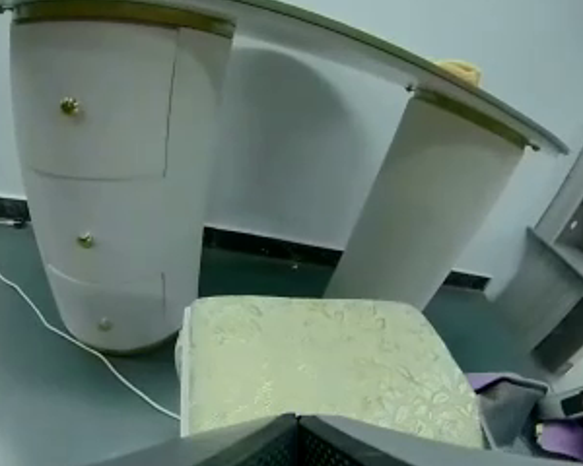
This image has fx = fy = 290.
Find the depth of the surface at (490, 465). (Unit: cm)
Close to 5.3 cm.

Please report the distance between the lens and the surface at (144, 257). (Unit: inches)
21.1 in or so.

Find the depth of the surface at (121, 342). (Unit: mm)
Approximately 619 mm.

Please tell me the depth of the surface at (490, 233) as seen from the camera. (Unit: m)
Roughly 1.262 m from the viewpoint.

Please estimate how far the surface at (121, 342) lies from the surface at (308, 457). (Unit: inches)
About 27.6 in apart.

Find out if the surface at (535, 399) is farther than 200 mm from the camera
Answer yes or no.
Yes

